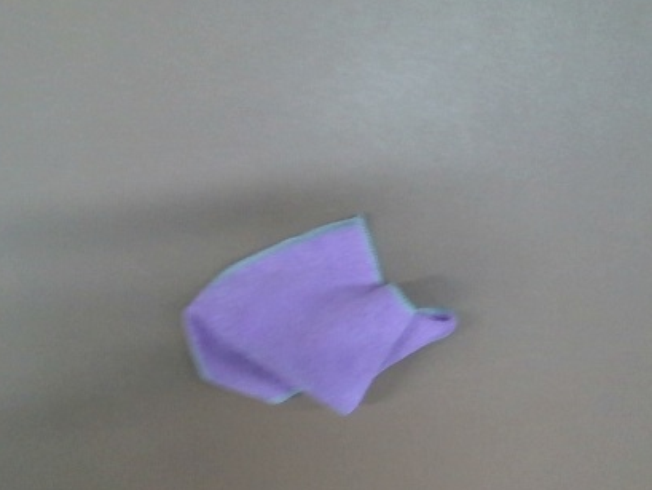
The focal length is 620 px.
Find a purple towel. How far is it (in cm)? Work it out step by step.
Position in the image: (305, 316)
Opposite edges: (228, 388), (379, 269)
Apparent size = √((379 - 228)² + (388 - 269)²) = 192 px
Actual size ≈ 14.9 cm
Distance from the camera = focal length × actual size / apparent size = 620 × 14.9 / 192 = 48.1 cm
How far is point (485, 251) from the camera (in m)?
0.45
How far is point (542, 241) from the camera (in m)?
0.45
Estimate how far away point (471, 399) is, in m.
0.49
